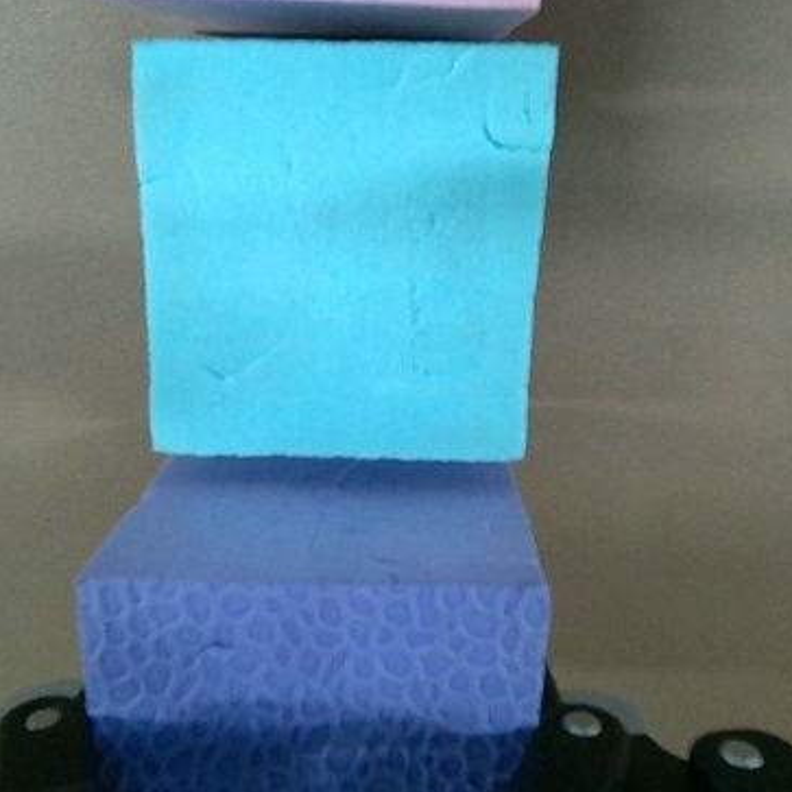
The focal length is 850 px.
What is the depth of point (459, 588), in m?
0.11
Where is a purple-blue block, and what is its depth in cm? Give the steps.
Position in the image: (317, 633)
Endpoints: (84, 660), (544, 660)
Size in the image = 544 − 84 = 460 px
True size ≈ 6.0 cm
Depth = focal length × true size ÷ size in the image = 850 × 6.0 ÷ 460 = 11.1 cm
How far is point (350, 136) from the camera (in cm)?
11.6
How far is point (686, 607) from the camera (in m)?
0.20
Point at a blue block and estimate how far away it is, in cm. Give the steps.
Position in the image: (345, 195)
Endpoints: (338, 455), (345, 41)
Size in the image = √((345 − 338)² + (455 − 41)²) = 414 px
True size ≈ 6.0 cm
Depth = focal length × true size ÷ size in the image = 850 × 6.0 ÷ 414 = 12.3 cm
